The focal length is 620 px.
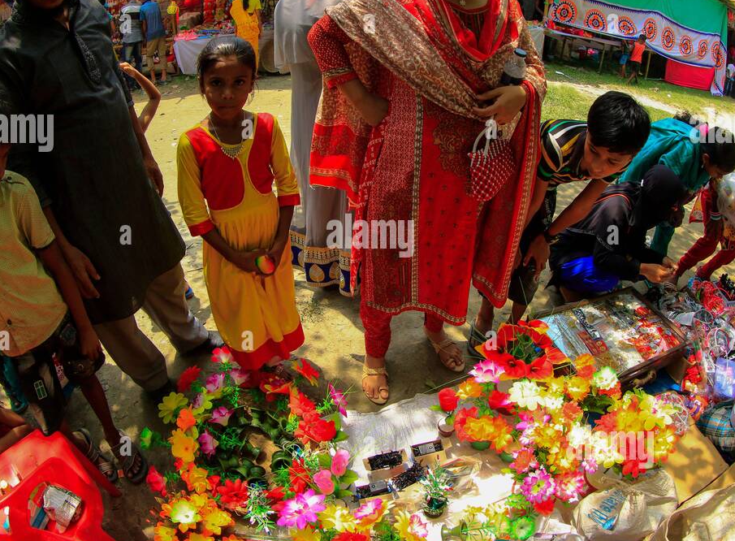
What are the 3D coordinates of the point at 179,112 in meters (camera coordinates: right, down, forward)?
(-2.61, -2.20, 8.65)

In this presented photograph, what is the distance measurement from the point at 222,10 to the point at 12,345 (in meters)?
10.4

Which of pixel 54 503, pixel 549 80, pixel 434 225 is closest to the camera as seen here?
pixel 54 503

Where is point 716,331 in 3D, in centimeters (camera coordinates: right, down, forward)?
(202, 35, 357)

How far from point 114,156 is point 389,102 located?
3.73ft

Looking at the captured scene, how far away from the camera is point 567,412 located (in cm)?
253

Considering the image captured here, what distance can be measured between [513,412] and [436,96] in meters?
1.39

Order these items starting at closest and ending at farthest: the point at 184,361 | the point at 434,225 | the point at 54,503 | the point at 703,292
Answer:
1. the point at 54,503
2. the point at 434,225
3. the point at 184,361
4. the point at 703,292

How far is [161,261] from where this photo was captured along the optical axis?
2.78m

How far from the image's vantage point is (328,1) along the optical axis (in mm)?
3127

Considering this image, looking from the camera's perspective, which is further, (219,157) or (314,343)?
(314,343)

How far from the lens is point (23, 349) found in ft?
7.52

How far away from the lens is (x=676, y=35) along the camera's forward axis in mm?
13348

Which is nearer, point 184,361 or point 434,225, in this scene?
point 434,225

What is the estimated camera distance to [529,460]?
2.41m

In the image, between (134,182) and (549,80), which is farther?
(549,80)

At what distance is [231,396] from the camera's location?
269 cm

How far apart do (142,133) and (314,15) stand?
41.1 inches

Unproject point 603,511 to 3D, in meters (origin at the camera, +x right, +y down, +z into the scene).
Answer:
(0.86, 0.88, 2.26)

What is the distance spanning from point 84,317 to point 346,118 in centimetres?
143

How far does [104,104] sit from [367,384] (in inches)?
68.5

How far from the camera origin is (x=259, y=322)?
9.28ft

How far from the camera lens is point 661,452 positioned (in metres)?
2.43
